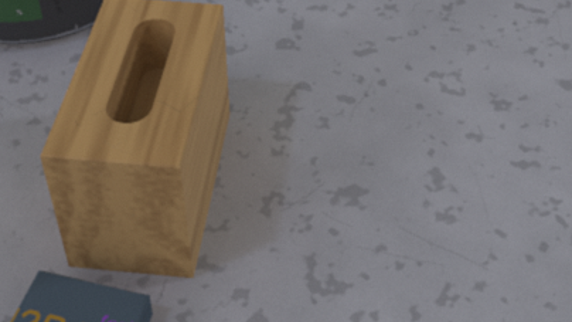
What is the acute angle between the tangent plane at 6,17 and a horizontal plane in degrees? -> 90 degrees
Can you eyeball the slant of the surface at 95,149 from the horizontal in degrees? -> 0 degrees
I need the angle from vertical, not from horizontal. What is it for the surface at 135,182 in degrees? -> 0 degrees
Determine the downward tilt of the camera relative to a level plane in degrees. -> 48 degrees
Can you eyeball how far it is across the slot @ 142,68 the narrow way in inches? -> 0.5 in
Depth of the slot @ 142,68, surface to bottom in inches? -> 0.8 in
